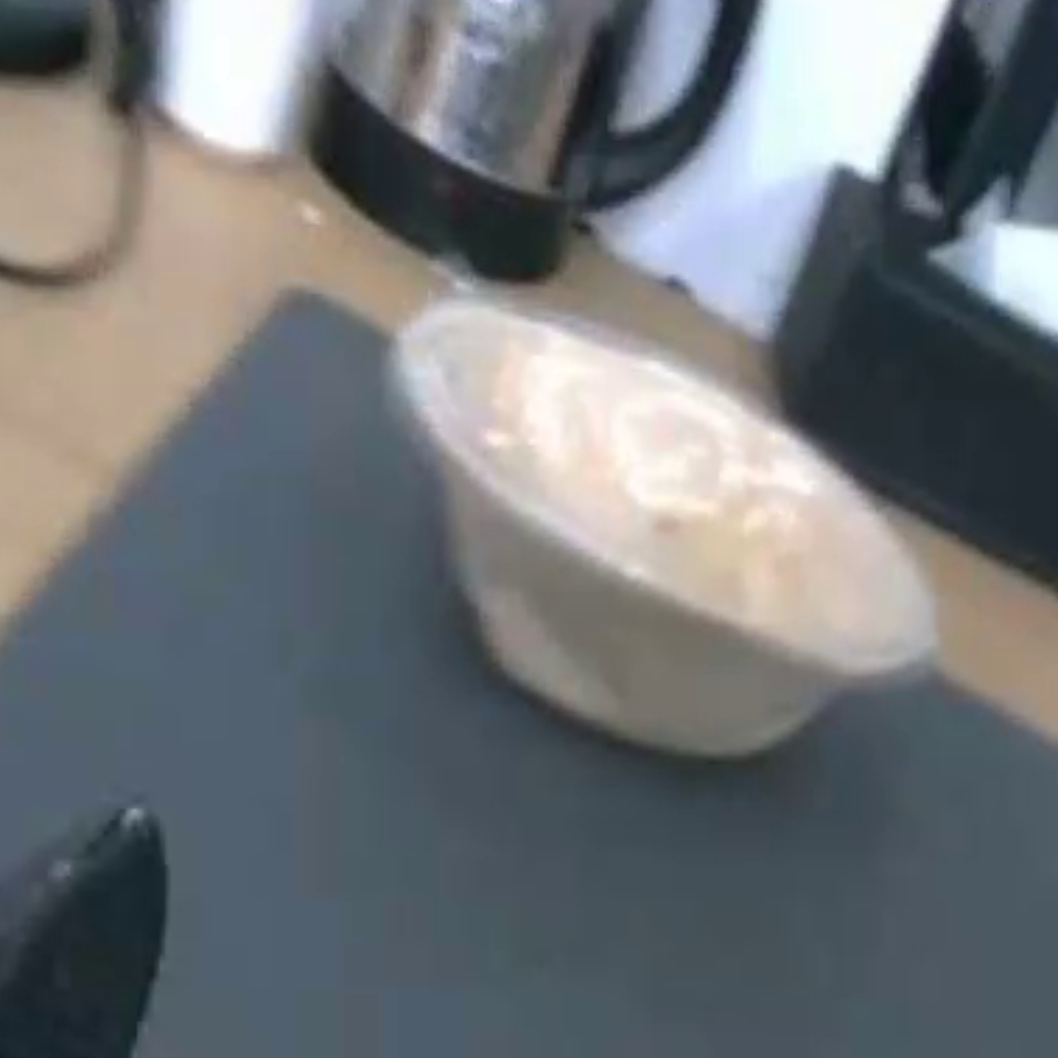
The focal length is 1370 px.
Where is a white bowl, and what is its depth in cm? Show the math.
Pixel: (650, 586)
Edges: (410, 416), (874, 681)
Size in pixels = √((874 - 410)² + (681 - 416)²) = 534 px
Actual size ≈ 16.6 cm
Distance from the camera = focal length · actual size / size in pixels = 1370 · 16.6 / 534 = 42.6 cm
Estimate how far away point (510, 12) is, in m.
0.65
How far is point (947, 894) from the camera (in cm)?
52.6
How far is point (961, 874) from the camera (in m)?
0.54
